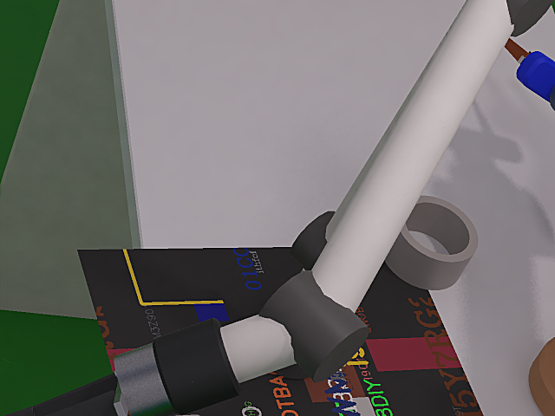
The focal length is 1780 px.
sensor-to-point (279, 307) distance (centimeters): 139
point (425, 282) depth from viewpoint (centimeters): 194
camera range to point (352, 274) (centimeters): 141
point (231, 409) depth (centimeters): 174
